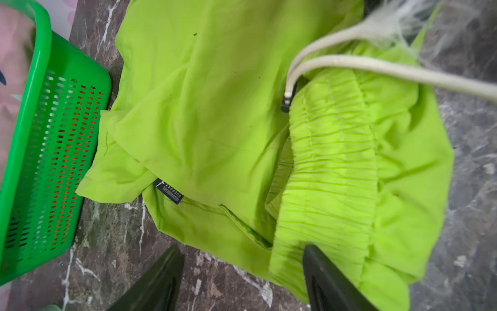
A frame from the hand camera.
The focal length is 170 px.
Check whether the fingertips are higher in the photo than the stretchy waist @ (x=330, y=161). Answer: No.
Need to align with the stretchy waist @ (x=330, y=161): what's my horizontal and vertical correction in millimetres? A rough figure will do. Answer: Shift it 48 millimeters to the right and 41 millimeters up.
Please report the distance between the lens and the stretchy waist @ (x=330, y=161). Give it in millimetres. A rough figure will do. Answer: Roughly 97 millimeters from the viewpoint.
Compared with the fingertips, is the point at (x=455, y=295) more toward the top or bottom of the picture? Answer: The point at (x=455, y=295) is nearer the bottom of the picture than the fingertips.
